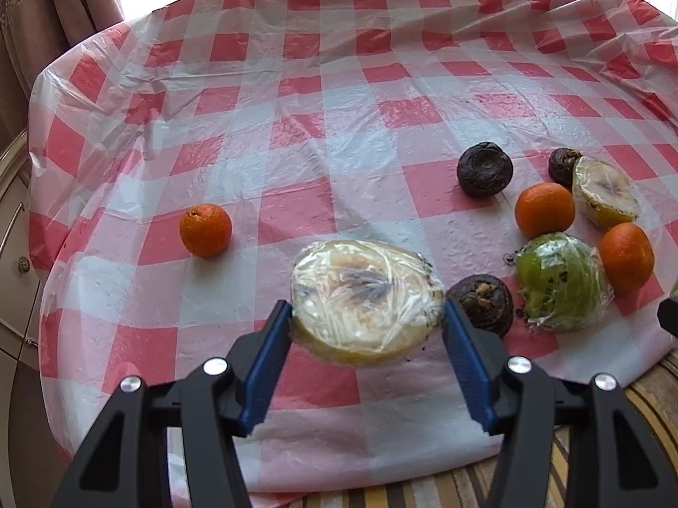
**Question:** The orange near (x=544, y=208) or the pale half fruit near (x=365, y=300): which one is nearer the camera?
**Answer:** The pale half fruit.

**Question:** Hey, how wide's the pale half fruit near (x=365, y=300)?
**Answer:** 5.8 centimetres.

**Question:** What's the depth to the green fruit near (x=566, y=291)?
**Answer:** 13.1 centimetres.

